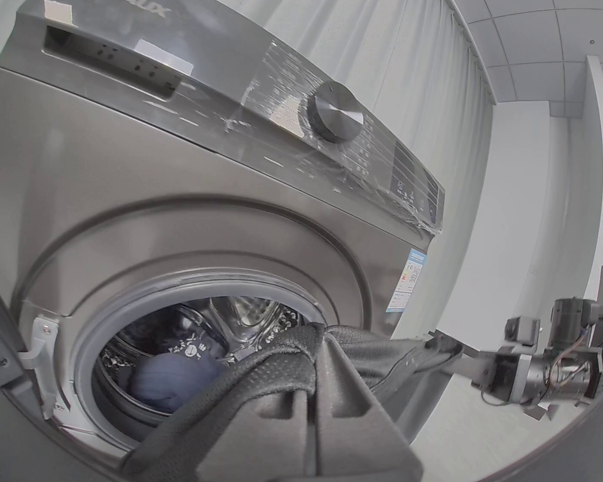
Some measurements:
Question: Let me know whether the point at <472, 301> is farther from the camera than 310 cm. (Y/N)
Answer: N

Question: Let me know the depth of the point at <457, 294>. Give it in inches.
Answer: Somewhere near 77.8 in.

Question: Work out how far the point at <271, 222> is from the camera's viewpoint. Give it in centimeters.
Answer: The camera is 20.4 cm from the point at <271, 222>.

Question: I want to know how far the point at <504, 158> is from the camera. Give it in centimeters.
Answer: 181.1 cm.

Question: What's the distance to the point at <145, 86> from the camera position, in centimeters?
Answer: Approximately 11.1 cm.

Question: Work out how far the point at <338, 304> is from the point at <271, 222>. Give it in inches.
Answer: Looks like 5.9 in.

